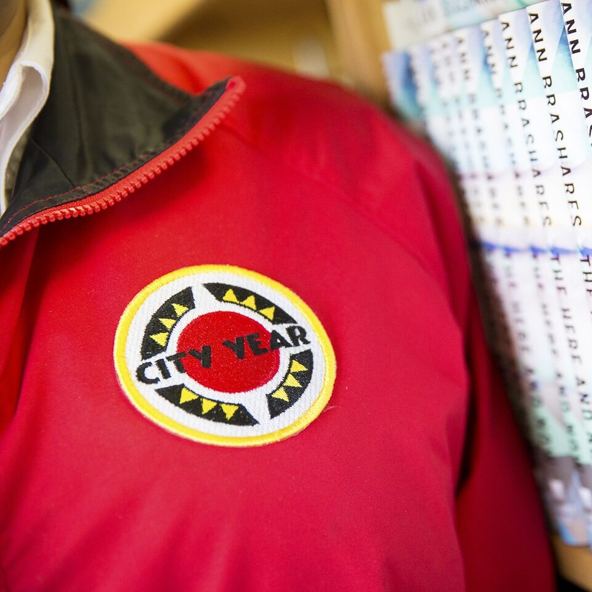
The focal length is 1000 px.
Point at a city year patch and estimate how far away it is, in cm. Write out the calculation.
Location: (223, 356)
Edge pixels: (117, 330), (332, 383)
Size in the image = √((332 − 117)² + (383 − 330)²) = 221 px
Actual size ≈ 8.8 cm
Depth = focal length × actual size ÷ size in the image = 1000 × 8.8 ÷ 221 = 39.8 cm
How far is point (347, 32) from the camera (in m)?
0.55
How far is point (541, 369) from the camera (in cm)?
46.8
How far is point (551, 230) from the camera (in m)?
0.43
